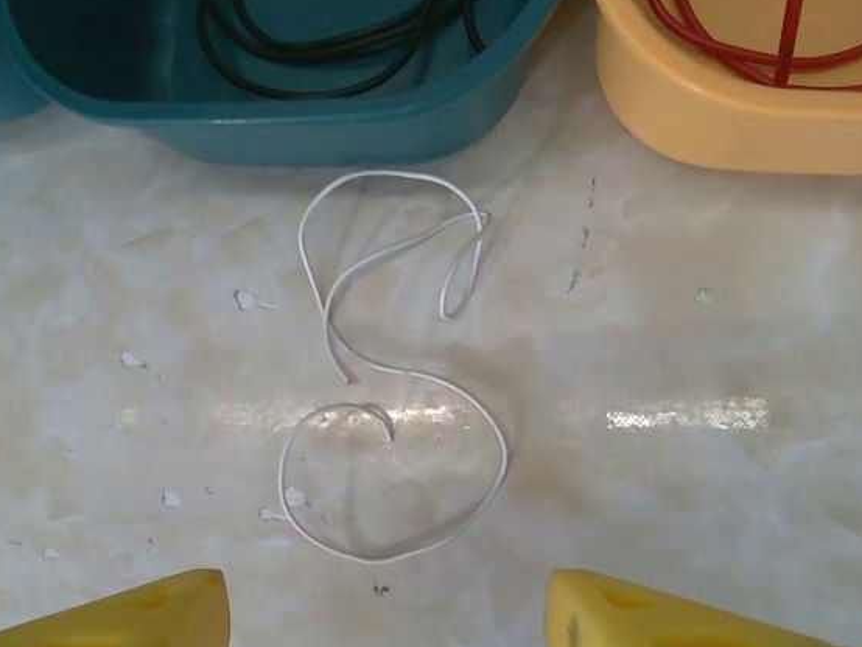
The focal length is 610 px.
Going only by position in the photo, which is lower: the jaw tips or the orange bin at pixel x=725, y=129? The jaw tips.
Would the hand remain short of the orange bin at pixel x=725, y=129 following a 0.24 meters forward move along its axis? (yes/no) No.
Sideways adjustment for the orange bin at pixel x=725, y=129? 0.087 meters right.
